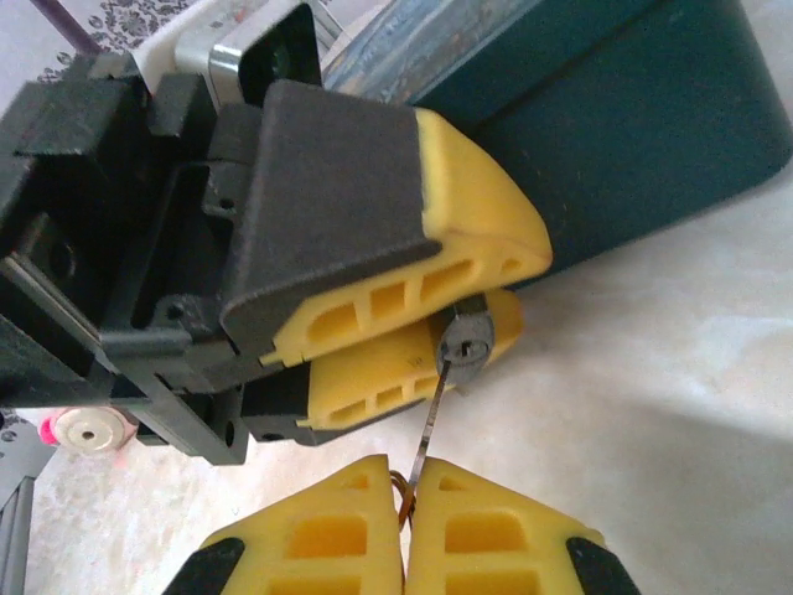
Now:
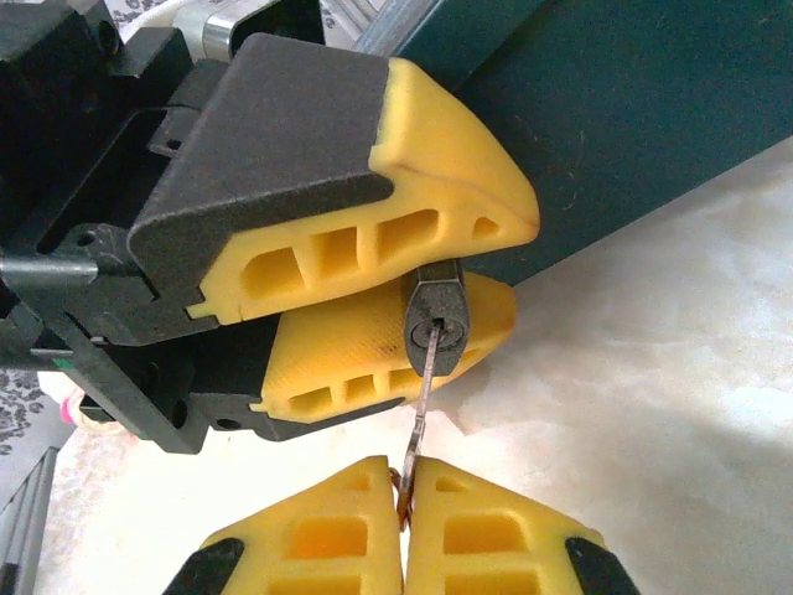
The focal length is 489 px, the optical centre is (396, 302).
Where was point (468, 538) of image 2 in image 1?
on the gripper
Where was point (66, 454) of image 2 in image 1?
[44, 481]
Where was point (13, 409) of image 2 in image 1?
out of view
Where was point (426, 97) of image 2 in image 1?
moved
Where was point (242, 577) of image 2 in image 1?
on the gripper
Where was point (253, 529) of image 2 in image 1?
on the gripper
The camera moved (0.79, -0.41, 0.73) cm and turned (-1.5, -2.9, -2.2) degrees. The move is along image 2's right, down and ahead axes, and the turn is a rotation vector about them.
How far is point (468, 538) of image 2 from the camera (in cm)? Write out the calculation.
In image 1: it moves with the camera, so can't triangulate
Depth ~ 7.2 cm
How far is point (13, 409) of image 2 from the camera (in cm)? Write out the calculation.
In image 1: out of view, so can't triangulate
Depth ~ 59.1 cm
